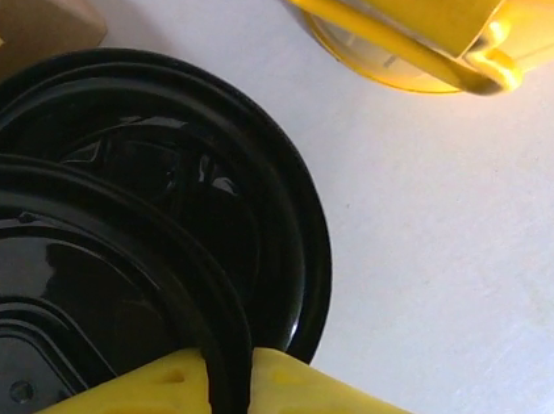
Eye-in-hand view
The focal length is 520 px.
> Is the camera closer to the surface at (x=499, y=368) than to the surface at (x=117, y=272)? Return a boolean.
false
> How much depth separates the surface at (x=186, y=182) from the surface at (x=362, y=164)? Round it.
2in
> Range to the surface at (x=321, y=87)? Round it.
6in
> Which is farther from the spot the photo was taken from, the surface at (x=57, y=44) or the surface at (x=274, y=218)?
the surface at (x=57, y=44)
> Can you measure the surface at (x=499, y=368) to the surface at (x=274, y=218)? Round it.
4in
